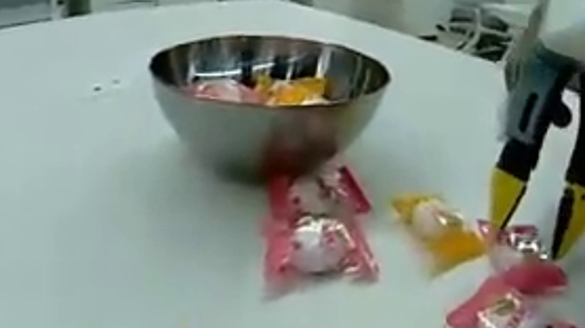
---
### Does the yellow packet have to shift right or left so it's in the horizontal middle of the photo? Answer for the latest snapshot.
Left.

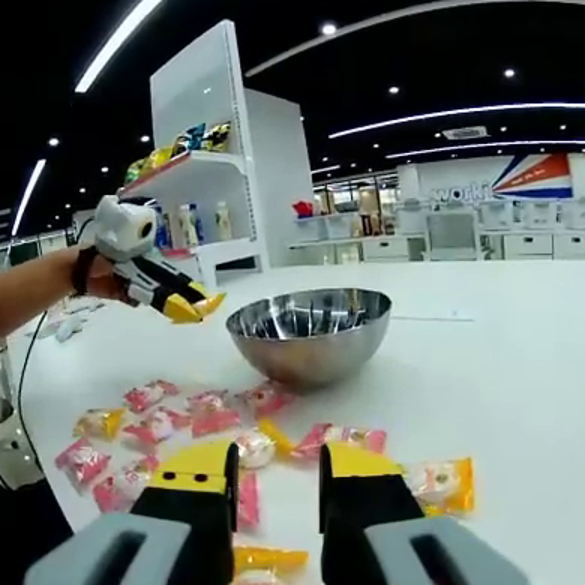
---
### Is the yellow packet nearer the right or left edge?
Right.

